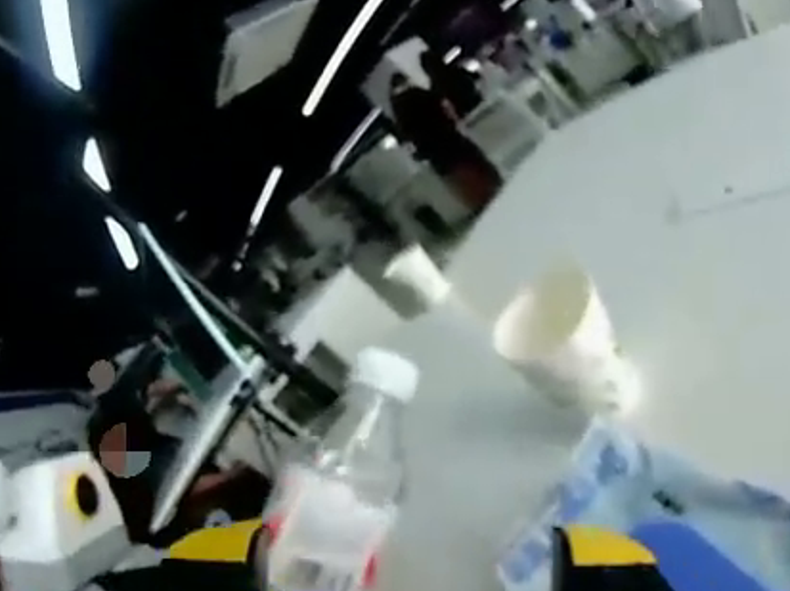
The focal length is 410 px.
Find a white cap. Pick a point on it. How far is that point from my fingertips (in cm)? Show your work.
Where the fingertips would meet: at (437, 516), depth ≈ 12.8 cm
White cap: at (387, 372), depth ≈ 17.8 cm
Ahead = object depth − fingertip depth = 17.8 − 12.8 = 5.0 cm
Right of the fingertips ≈ -1.9 cm
Down from the fingertips ≈ -4.6 cm
Total distance = √(ahead² + right² + down²) = √(5.0² + (-1.9)² + (-4.6)²) = 7.1 cm
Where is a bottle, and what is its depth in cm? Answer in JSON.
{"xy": [331, 511], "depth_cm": 15.0}
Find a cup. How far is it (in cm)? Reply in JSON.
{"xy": [548, 306], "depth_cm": 23.1}
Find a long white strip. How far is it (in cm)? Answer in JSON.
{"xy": [314, 96], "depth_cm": 385.7}
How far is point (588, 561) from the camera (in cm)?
8.2
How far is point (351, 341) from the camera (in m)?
2.014
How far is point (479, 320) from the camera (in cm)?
46.3
